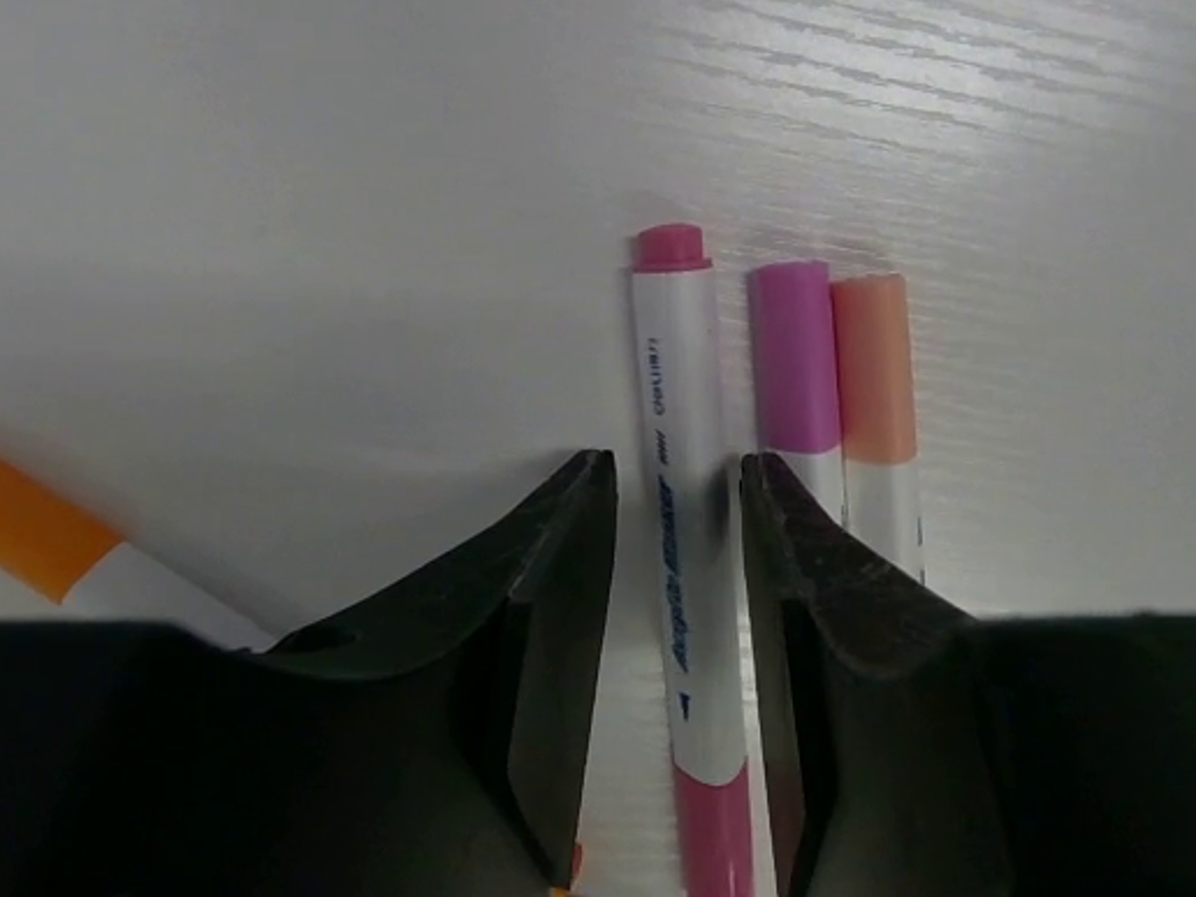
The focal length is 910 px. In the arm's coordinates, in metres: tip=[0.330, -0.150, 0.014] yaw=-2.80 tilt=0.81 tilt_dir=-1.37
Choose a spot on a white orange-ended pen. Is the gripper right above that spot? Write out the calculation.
White orange-ended pen: at (24, 529)
Spot straight below the gripper: (672, 467)
Gap right in the image: about -0.097 m
Gap up in the image: about -0.005 m
Image right, in the arm's axes = (cos(yaw), sin(yaw)) = (cos(-2.80), sin(-2.80)) = (-0.942, -0.335)
Image up, in the arm's axes = (-sin(yaw), cos(yaw)) = (0.335, -0.942)
Move = gap right * image right + gap up * image up = -0.097 * (-0.942, -0.335) + (-0.005) * (0.335, -0.942) = (0.090, 0.037) m
New position = tip + move = (0.330, -0.150) + (0.090, 0.037) = (0.420, -0.113) m
Distance to move = sqrt(0.090^2 + 0.037^2) = 0.097 m
Lined up (within 0.02 m)? 0.097 >= 0.02, so no
